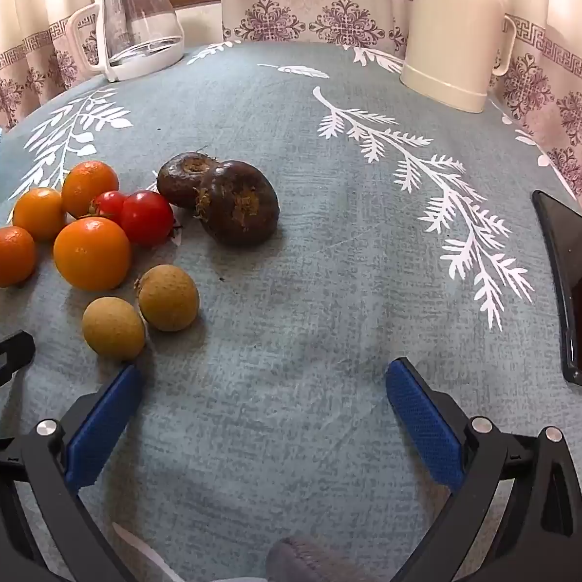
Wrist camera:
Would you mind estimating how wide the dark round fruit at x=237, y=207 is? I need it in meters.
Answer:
0.040 meters
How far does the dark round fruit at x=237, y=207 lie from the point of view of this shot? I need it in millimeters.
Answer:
136 millimeters
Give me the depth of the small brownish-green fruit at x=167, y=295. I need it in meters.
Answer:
0.112 meters
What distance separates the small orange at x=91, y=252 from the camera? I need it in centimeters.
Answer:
12.0 centimeters
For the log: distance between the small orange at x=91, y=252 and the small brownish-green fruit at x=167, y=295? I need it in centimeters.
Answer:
4.5 centimeters
